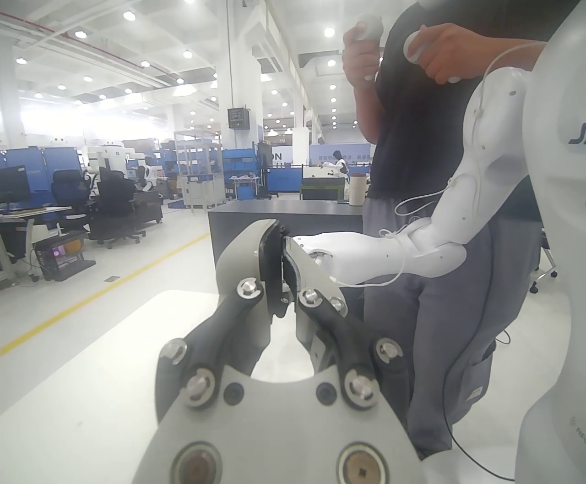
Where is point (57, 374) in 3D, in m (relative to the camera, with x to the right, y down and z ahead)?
(-0.534, 0.312, 0.465)

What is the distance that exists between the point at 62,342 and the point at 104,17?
20.920ft

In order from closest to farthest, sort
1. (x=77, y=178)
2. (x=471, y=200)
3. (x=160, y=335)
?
(x=471, y=200), (x=160, y=335), (x=77, y=178)

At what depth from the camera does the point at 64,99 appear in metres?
5.353

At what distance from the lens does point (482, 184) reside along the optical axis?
32.7cm

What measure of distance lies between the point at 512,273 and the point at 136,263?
330.4 cm

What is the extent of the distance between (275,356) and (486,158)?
22.12 inches

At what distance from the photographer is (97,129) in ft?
19.637

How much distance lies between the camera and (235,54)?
5665mm

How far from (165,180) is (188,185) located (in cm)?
124.1

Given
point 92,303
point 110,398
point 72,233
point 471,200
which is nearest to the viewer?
point 471,200

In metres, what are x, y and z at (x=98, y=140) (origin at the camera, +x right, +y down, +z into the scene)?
(-5.362, -2.927, 5.973)

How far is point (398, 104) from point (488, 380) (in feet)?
2.505

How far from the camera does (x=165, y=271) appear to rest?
2497mm

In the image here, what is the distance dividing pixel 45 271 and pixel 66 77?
6659 millimetres

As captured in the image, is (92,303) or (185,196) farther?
(185,196)

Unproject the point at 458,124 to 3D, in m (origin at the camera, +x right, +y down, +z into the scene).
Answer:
(0.329, -0.222, 0.394)

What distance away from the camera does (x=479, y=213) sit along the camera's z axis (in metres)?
0.355

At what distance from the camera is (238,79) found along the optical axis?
5862 millimetres

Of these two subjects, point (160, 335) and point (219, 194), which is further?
point (219, 194)

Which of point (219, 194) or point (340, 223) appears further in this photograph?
point (219, 194)

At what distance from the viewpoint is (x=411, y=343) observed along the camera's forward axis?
1.994 ft

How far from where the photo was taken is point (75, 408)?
39.5cm
